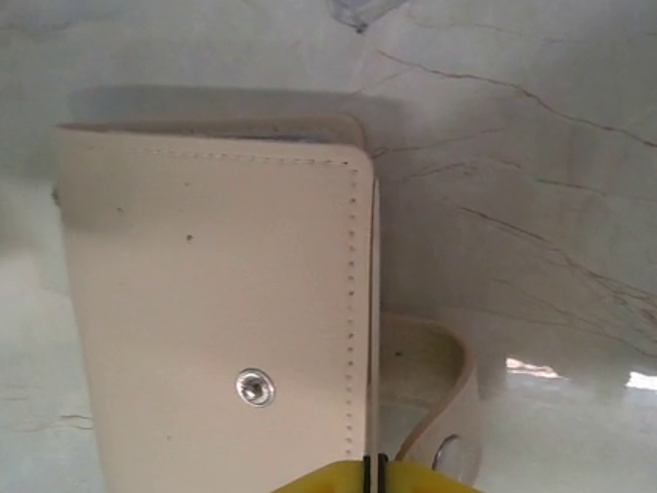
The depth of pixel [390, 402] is 13.2 cm.
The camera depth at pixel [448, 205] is 11.6 cm.
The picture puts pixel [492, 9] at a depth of 10.5 cm.
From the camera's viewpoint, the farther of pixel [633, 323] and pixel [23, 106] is pixel [23, 106].
